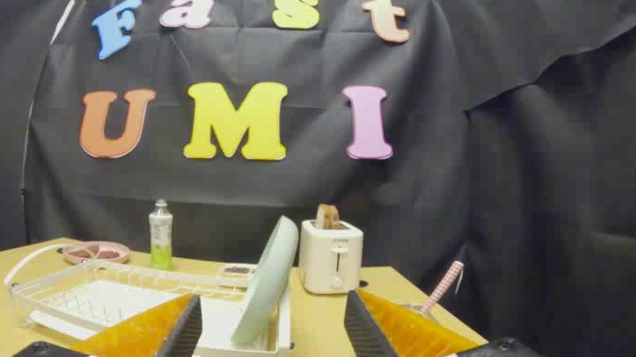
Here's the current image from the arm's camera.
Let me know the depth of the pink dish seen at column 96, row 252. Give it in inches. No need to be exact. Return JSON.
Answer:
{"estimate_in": 25}
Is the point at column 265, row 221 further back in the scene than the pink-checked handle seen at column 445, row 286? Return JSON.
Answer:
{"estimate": true}
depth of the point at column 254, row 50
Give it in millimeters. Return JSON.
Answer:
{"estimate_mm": 993}
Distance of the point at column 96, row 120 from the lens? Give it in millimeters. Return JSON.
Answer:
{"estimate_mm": 835}
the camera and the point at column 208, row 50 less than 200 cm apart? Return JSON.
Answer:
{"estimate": true}
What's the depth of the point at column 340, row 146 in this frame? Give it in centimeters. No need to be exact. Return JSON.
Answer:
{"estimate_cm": 100}
